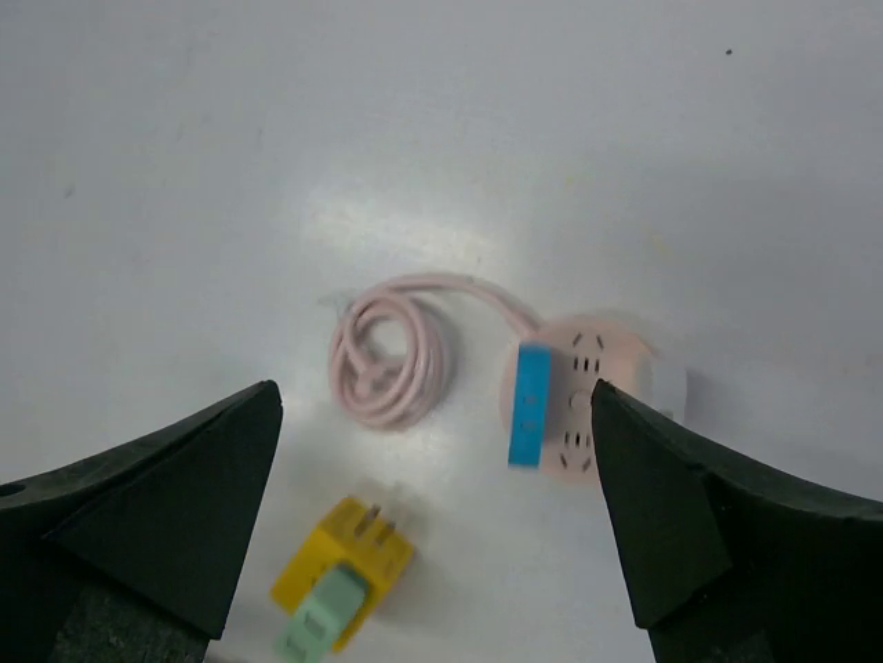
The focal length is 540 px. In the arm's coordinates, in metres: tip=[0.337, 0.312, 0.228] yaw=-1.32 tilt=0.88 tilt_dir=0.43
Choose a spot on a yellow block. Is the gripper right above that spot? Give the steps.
Yellow block: at (353, 535)
Spot straight below the gripper: (513, 351)
Gap right in the image ≈ -0.093 m
Gap up in the image ≈ -0.112 m
Image right, in the arm's axes = (cos(yaw), sin(yaw)) = (cos(-1.32), sin(-1.32)) = (0.248, -0.969)
Image up, in the arm's axes = (-sin(yaw), cos(yaw)) = (0.969, 0.248)
Move = gap right × image right + gap up × image up = -0.093 × (0.248, -0.969) + (-0.112) × (0.969, 0.248) = (-0.132, 0.062) m
Target = tip + move = (0.337, 0.312) + (-0.132, 0.062) = (0.205, 0.374) m
Length of the move = √((-0.132)² + 0.062²) = 0.146 m
Lined up (within 0.02 m)? 0.146 ≥ 0.02, so no
